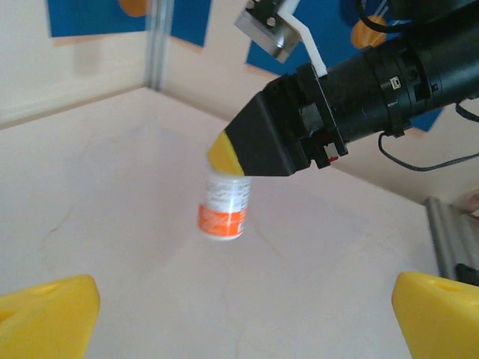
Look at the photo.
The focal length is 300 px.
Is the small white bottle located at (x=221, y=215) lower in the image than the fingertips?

No.

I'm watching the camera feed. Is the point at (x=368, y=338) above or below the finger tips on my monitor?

In the photo, the point at (x=368, y=338) is below the finger tips.

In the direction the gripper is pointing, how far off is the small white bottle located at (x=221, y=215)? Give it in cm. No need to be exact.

I'd say 14 centimetres.

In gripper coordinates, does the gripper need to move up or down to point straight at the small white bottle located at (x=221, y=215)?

It's down.

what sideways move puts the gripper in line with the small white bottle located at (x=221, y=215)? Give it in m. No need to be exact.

My estimate is 0.02 metres to the left.

